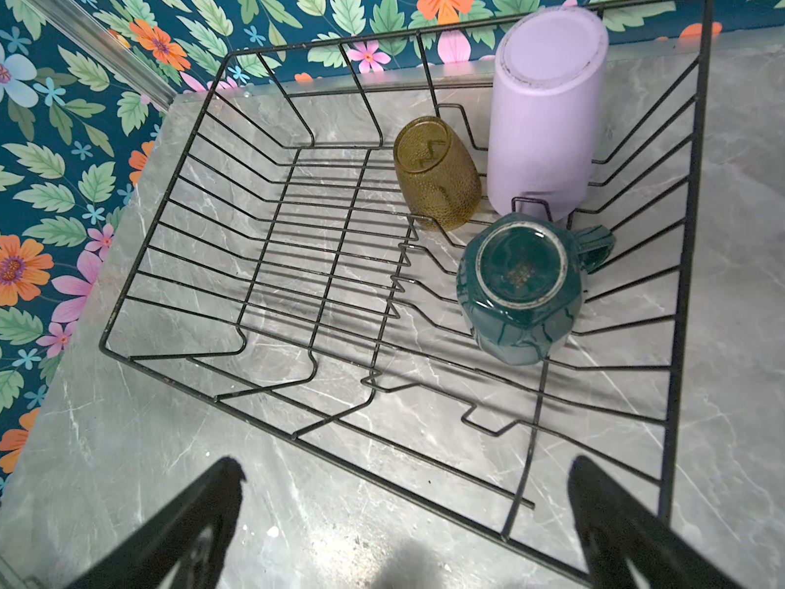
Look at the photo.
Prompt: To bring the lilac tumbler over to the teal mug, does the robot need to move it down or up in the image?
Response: down

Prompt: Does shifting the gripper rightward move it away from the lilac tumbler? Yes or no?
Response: No.

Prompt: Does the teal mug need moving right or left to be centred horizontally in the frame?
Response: left

